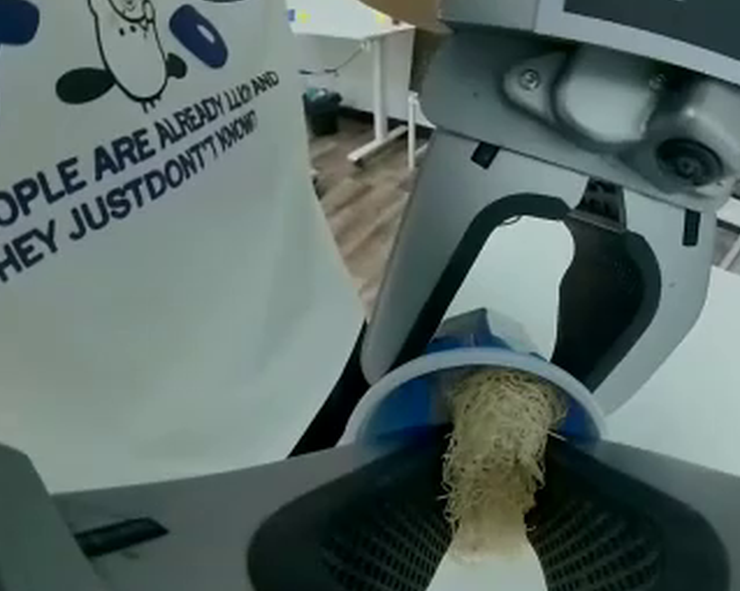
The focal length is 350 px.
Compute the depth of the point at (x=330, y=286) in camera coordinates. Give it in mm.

260 millimetres

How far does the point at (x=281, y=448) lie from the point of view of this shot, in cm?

22.8 centimetres

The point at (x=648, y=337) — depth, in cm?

10.2 centimetres

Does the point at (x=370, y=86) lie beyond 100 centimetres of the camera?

yes

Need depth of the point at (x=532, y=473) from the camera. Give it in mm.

67 millimetres

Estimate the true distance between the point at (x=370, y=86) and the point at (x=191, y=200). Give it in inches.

84.6 inches

